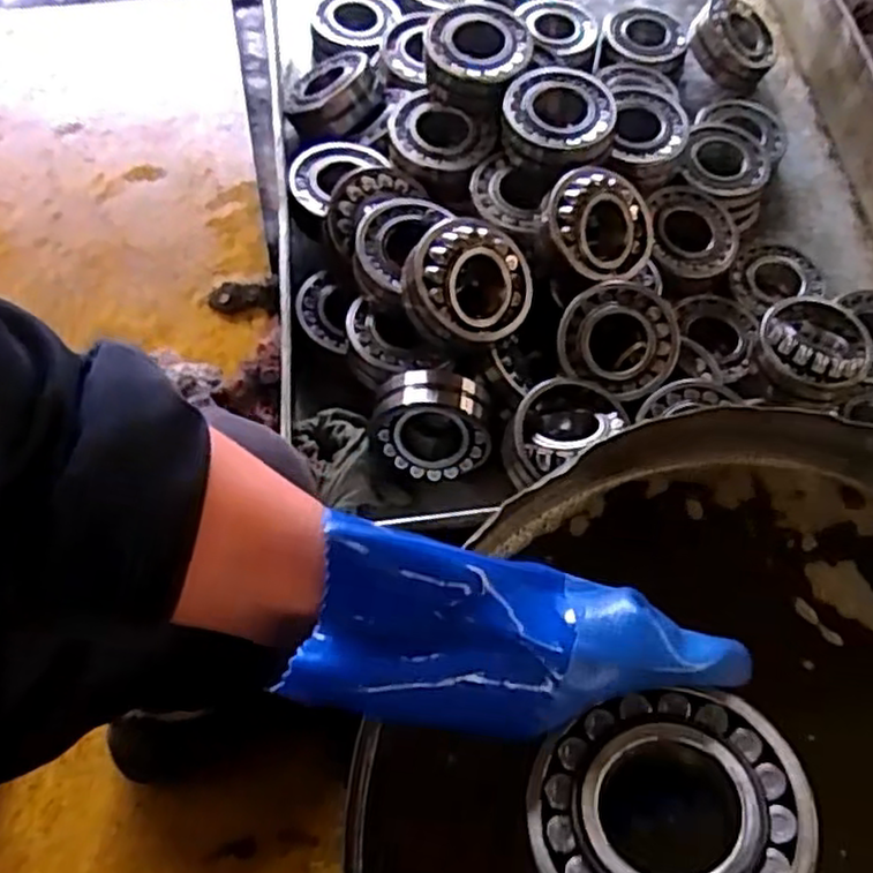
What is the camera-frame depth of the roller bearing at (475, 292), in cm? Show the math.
Edge pixels: (466, 217), (466, 350)
True size parallel to the image plane ≈ 11.8 cm
Size in pixels = 350 - 217 = 133 px
Focal length ≈ 800 px
Distance from the camera = focal length · true size / size in pixels = 800 · 11.8 / 133 = 71.0 cm
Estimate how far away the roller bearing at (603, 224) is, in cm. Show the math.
Edge pixels: (595, 166), (596, 282)
True size parallel to the image plane ≈ 10.9 cm
Size in pixels = √((596 - 595)² + (282 - 166)²) = 116 px
Distance from the camera = focal length · true size / size in pixels = 800 · 10.9 / 116 = 75.2 cm
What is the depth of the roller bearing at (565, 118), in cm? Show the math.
Edge pixels: (501, 117), (616, 117)
True size parallel to the image plane ≈ 11.1 cm
Size in pixels = 616 - 501 = 115 px
Distance from the camera = focal length · true size / size in pixels = 800 · 11.1 / 115 = 77.2 cm
